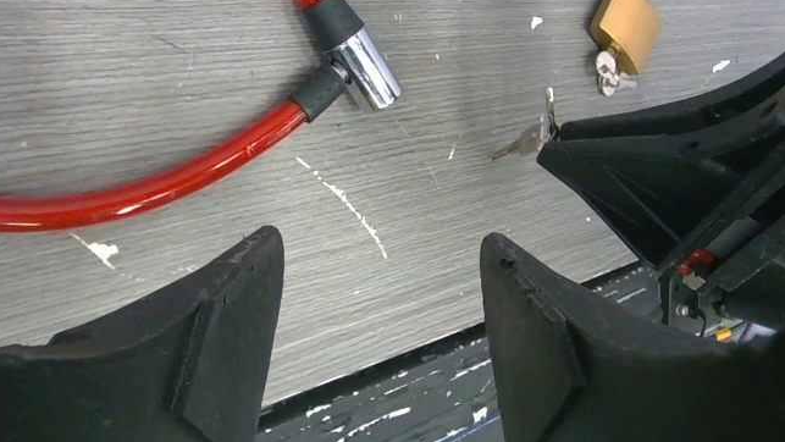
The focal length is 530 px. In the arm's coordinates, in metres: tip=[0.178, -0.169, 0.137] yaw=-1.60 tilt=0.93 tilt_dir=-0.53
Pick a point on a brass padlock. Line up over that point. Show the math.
Brass padlock: at (626, 23)
Going straight down, the gripper lands at: (242, 191)
Error right in the picture ≈ 0.263 m
Error up in the picture ≈ 0.101 m
Picture right, in the arm's axes = (cos(yaw), sin(yaw)) = (cos(-1.60), sin(-1.60)) = (-0.029, -1.000)
Picture up, in the arm's axes = (-sin(yaw), cos(yaw)) = (1.000, -0.029)
Move = error right * picture right + error up * picture up = 0.263 * (-0.029, -1.000) + 0.101 * (1.000, -0.029) = (0.093, -0.266) m
Goal = tip + move = (0.178, -0.169) + (0.093, -0.266) = (0.271, -0.435) m
Length of the move = sqrt(0.093^2 + (-0.266)^2) = 0.282 m
Lined up already (within 0.02 m)? 0.282 >= 0.02, so no
